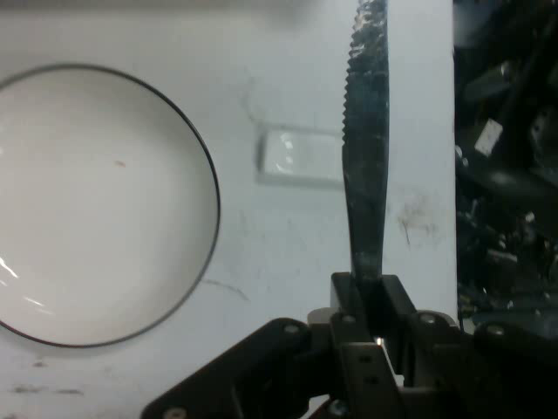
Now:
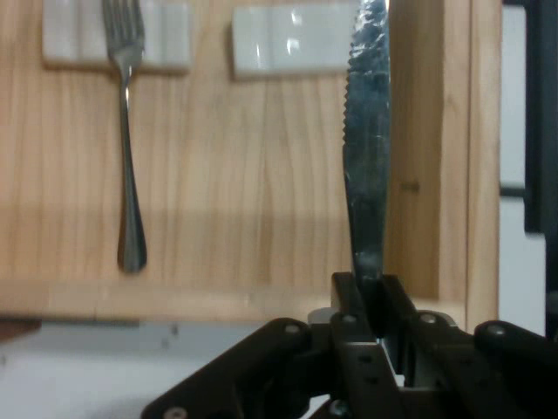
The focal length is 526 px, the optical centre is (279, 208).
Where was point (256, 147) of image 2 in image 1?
out of view
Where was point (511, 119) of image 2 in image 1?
out of view
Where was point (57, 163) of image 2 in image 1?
out of view
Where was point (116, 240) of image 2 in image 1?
out of view
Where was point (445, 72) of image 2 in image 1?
out of view
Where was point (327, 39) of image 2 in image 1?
out of view
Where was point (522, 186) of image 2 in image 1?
out of view
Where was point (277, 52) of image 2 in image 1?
out of view
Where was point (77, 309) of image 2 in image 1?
out of view
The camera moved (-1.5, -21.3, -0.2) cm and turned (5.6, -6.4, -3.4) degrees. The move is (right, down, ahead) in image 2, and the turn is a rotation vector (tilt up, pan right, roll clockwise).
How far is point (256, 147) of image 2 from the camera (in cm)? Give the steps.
In image 1: out of view, so can't triangulate
Depth ≈ 39.8 cm
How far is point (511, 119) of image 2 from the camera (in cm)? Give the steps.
In image 1: out of view, so can't triangulate
Depth ≈ 40.3 cm
